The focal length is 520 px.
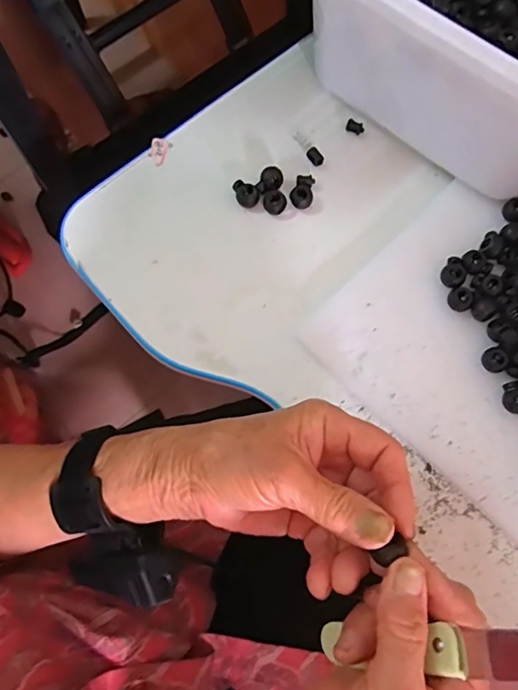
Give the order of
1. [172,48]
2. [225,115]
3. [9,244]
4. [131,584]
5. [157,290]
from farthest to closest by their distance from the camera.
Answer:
[172,48], [9,244], [225,115], [157,290], [131,584]

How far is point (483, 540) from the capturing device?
33.6 cm

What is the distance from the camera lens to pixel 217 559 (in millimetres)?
458

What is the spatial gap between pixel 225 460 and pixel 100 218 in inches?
9.30

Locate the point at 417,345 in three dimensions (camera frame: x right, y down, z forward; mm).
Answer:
(114, 0, 365)

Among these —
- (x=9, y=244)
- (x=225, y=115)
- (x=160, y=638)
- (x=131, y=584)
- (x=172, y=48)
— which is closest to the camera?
(x=131, y=584)

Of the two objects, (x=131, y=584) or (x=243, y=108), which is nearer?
(x=131, y=584)

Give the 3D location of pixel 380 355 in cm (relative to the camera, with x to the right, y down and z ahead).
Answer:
(8.7, 0.8, 36.5)

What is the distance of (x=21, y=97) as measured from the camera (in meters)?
0.424

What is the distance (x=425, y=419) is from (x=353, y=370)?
0.195ft

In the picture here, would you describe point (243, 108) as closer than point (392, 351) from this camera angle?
No

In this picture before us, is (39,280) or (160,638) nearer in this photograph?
(160,638)

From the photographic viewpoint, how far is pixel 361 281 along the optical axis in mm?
381

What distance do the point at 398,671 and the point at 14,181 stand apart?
123.3cm

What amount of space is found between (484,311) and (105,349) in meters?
0.845

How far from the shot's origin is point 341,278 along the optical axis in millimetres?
385

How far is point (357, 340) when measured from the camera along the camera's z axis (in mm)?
369

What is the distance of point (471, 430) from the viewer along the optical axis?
0.347 meters

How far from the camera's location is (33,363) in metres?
1.037

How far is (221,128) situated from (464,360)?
0.266 m

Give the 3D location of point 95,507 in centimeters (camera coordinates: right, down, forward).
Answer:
(-9.2, 9.3, 29.5)

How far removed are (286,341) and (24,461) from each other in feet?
0.613

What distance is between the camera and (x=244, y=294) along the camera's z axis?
0.393 meters
